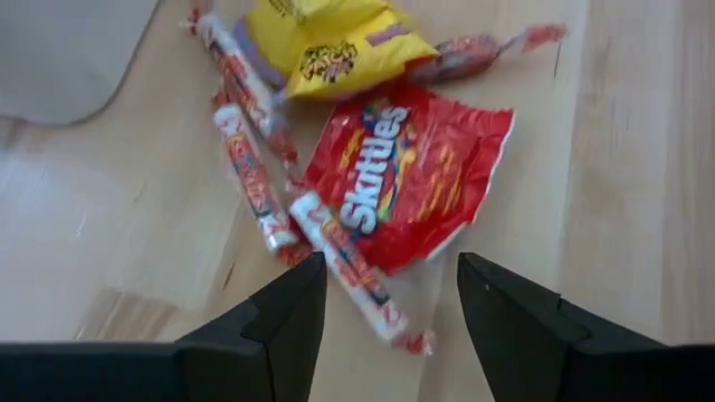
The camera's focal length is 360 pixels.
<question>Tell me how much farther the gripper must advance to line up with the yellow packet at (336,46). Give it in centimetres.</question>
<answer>around 5.7cm</answer>
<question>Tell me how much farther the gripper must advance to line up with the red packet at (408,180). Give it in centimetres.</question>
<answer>around 4.1cm</answer>
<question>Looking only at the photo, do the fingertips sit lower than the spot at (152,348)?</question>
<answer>no</answer>
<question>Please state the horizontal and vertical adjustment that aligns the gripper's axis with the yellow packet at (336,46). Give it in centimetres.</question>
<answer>left: 2.0cm, up: 6.5cm</answer>
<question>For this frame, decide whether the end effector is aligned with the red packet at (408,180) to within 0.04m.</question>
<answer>yes</answer>
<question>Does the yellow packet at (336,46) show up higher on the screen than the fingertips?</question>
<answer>yes</answer>
